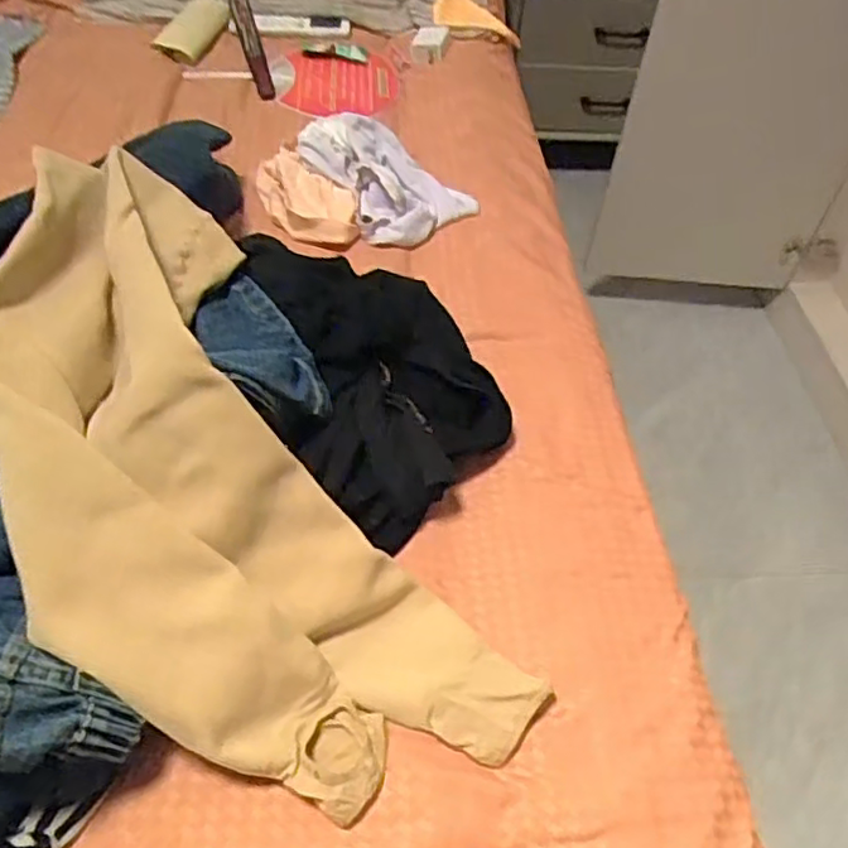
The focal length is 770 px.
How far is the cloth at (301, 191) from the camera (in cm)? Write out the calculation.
Opposite edges: (257, 168), (356, 240)
Physical span ≈ 14.6 cm
Apparent span = √((356 − 257)² + (240 − 168)²) = 122 px
Distance from the camera = focal length × physical span / apparent span = 770 × 14.6 / 122 = 92.1 cm
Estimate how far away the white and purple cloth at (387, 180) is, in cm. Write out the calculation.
Opposite edges: (306, 124), (436, 231)
Physical span ≈ 21.1 cm
Apparent span = √((436 − 306)² + (231 − 124)²) = 168 px
Distance from the camera = focal length × physical span / apparent span = 770 × 21.1 / 168 = 96.7 cm
